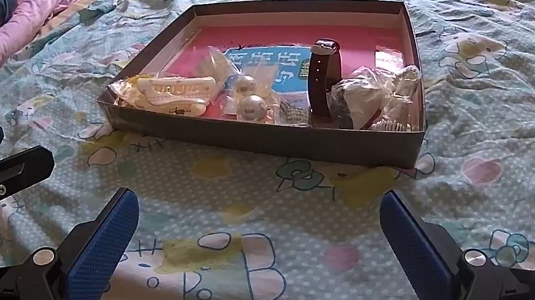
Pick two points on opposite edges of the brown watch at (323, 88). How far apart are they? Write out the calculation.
Physical size ≈ 6.4 cm
Edges: (320, 118), (328, 39)
Size in pixels = √((328 − 320)² + (118 − 39)²) = 79 px
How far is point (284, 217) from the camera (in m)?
0.20
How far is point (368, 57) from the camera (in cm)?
32.4
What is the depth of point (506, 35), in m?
0.30
